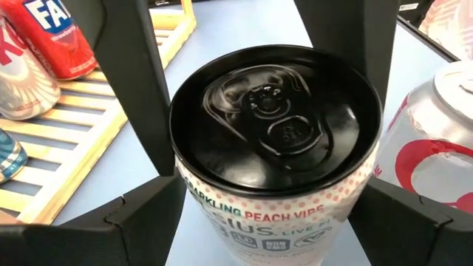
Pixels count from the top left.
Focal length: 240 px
Question: How far forward of the tool tip is the silver-and-red can seen at (30, 91), along the tool axis?
Answer: That'd be 6.3 in.

Question: How far left or right should I steer the arm to line up with the silver-and-red can seen at (30, 91)?
Answer: Roughly 9.3 in to the left.

Question: what in-plane offset gets the end effector aligned with the black-topped can seen at (275, 120) in the wrist cam view
Answer: Slide 0.1 in to the right and 1.3 in up.

Question: In the wrist cam view, is the silver-and-red can seen at (30, 91) up or down from where the gripper points, and by how much?
Answer: Just 0.5 in up.

